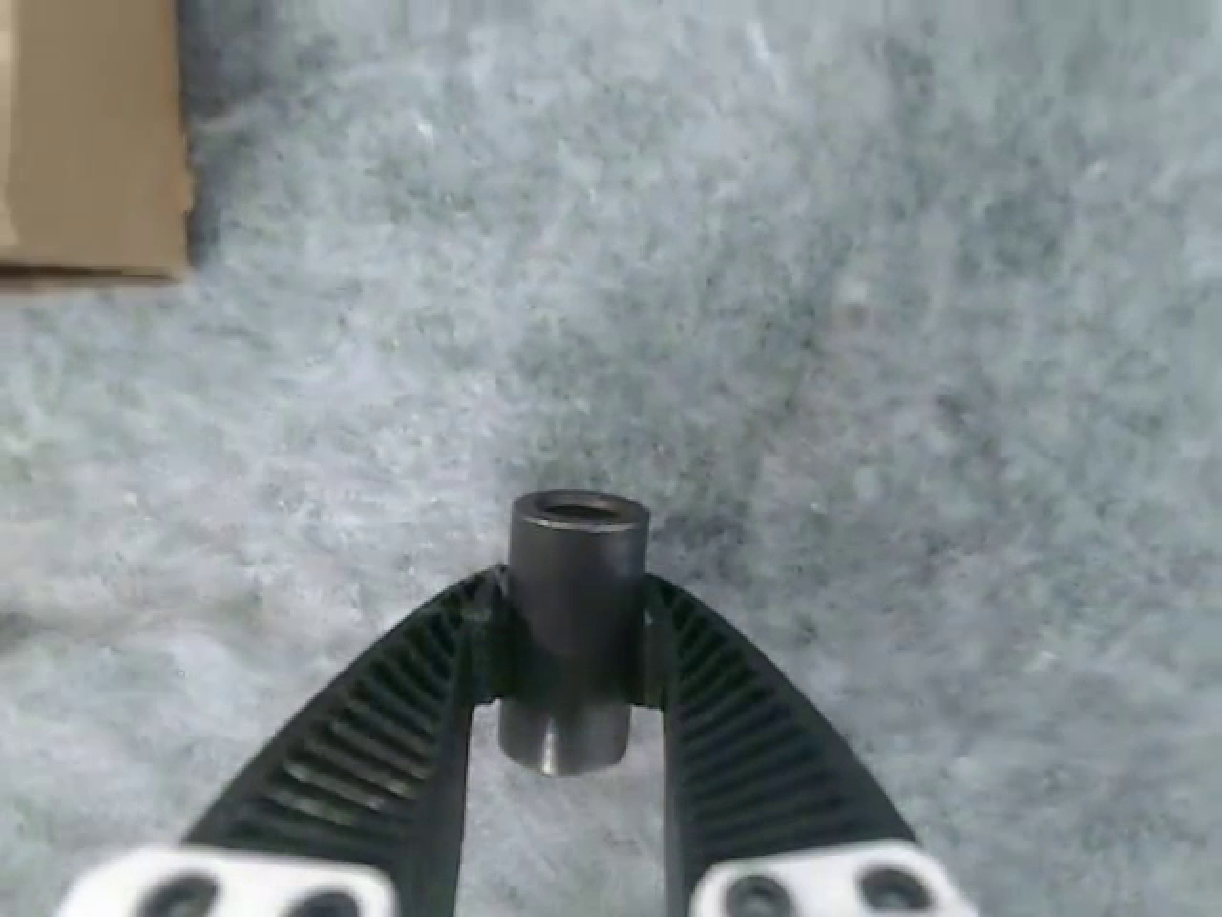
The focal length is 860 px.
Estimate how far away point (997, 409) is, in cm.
12.6
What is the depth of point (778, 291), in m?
0.12
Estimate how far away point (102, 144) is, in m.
0.11
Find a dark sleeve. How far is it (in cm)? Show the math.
Location: (575, 642)
Endpoints: (569, 773), (580, 490)
Apparent size = sqrt((580 - 569)**2 + (773 - 490)**2) = 283 px
Physical size ~ 3.8 cm
Depth = focal length * physical size / apparent size = 860 * 3.8 / 283 = 11.5 cm
